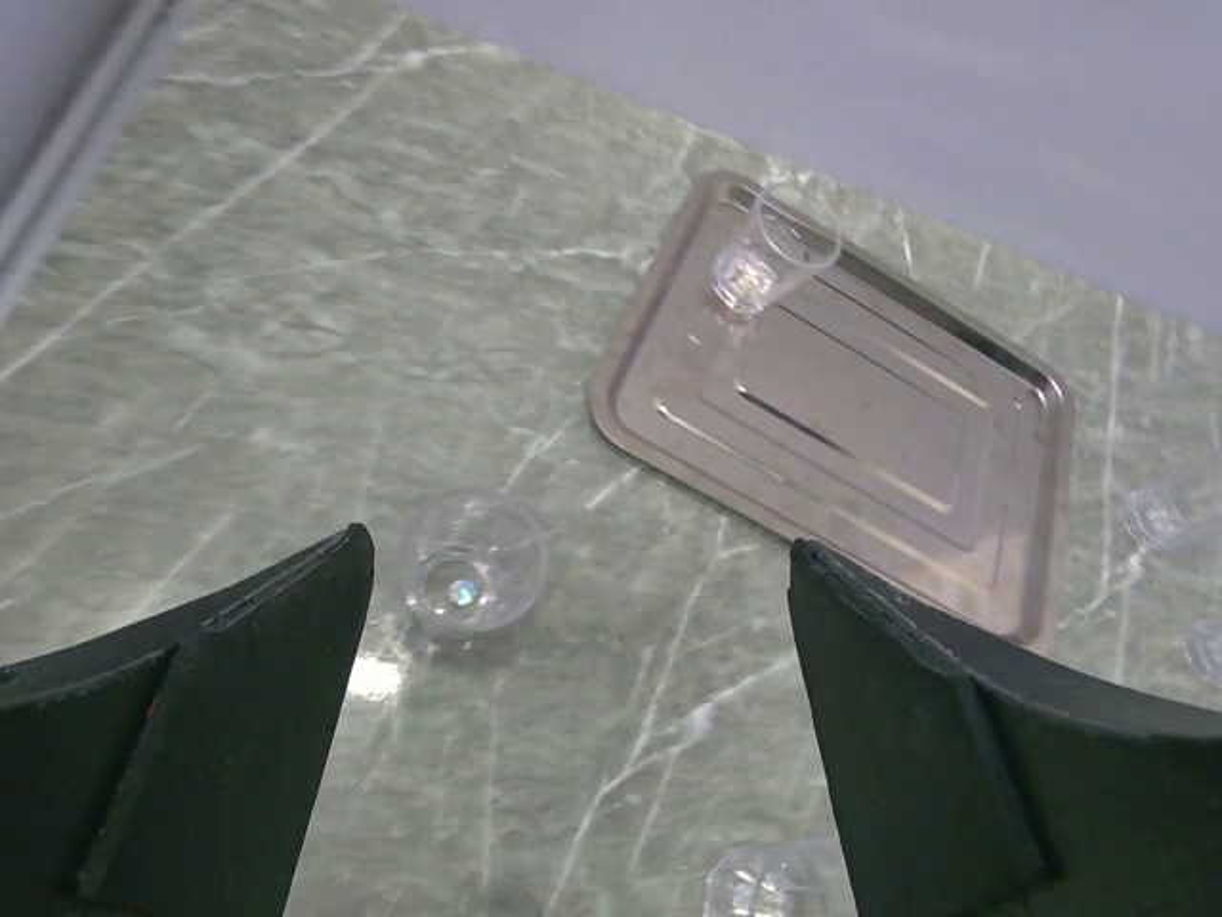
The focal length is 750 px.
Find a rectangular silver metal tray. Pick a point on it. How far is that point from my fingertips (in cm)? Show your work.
Where the fingertips would meet: pixel (578, 552), depth ≈ 14.9 cm
Rectangular silver metal tray: pixel (871, 425), depth ≈ 52.2 cm
Forward = object depth - fingertip depth = 52.2 - 14.9 = 37.3 cm
Right of the fingertips ≈ 19.0 cm
Down from the fingertips ≈ -4.4 cm
Distance = sqrt(forward^2 + right^2 + down^2) = sqrt(37.3^2 + 19.0^2 + (-4.4)^2) = 42.1 cm
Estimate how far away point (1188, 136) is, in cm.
54.4
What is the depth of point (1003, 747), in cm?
6.8
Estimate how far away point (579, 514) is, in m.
0.426
